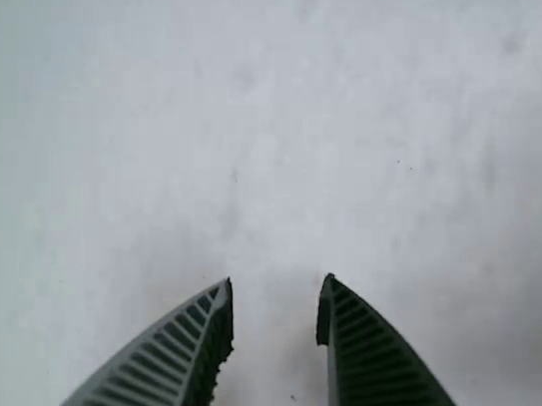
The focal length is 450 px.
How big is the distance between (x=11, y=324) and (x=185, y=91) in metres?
0.131

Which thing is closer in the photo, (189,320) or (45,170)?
(189,320)

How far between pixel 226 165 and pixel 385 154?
0.197 ft

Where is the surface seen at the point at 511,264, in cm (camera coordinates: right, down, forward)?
(6.3, 1.6, 12.1)

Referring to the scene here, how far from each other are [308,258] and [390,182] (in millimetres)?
35

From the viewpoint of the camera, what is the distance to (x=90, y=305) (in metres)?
0.182

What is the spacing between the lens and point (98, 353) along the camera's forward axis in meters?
0.174

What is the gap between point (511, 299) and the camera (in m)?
0.118

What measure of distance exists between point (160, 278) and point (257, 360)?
0.051m

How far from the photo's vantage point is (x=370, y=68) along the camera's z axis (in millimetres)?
156

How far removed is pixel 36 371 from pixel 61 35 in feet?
0.571

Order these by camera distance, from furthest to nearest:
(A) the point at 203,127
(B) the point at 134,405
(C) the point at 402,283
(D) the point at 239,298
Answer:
(A) the point at 203,127, (D) the point at 239,298, (C) the point at 402,283, (B) the point at 134,405

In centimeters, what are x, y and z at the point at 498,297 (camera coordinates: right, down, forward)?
(6.0, 2.5, 12.0)

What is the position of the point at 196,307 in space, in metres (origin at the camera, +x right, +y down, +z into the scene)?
(-0.019, 0.027, 0.113)

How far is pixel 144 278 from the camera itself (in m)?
0.174

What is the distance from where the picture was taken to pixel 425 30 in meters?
0.151

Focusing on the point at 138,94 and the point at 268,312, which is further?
the point at 138,94

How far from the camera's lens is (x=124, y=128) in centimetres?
20.3

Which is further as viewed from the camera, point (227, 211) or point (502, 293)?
point (227, 211)

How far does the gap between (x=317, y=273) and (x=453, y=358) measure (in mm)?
45

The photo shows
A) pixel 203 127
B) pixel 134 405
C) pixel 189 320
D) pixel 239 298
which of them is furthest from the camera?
pixel 203 127

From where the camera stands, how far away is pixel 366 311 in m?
0.108

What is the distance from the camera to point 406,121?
0.145 meters
